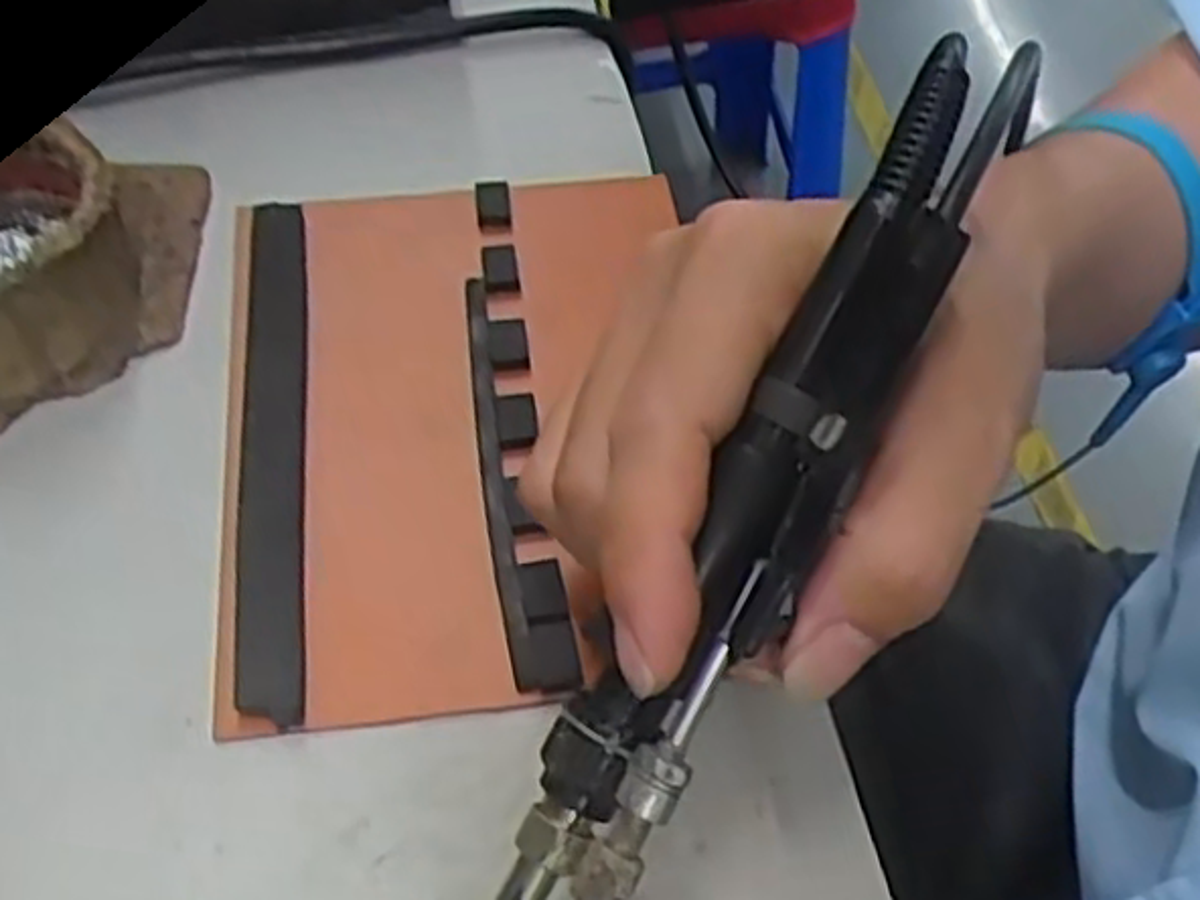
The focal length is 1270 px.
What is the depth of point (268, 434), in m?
0.322
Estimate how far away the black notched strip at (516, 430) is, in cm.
33.7
